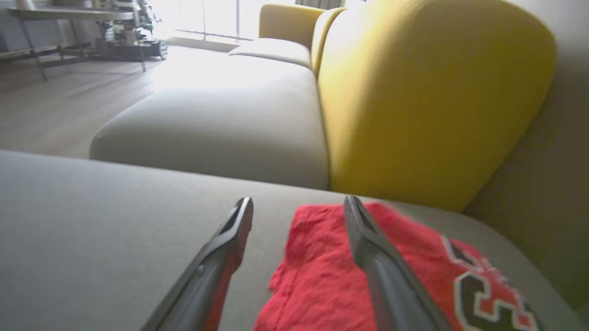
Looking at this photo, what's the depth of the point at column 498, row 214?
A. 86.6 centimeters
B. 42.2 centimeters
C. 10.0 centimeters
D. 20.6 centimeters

B

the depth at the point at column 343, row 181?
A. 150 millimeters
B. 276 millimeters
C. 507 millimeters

C

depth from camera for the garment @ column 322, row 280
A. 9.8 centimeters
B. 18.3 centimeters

B

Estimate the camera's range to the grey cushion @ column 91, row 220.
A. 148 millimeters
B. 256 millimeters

B

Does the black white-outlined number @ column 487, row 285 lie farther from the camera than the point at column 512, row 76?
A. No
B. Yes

A

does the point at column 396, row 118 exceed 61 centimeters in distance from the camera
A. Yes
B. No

B

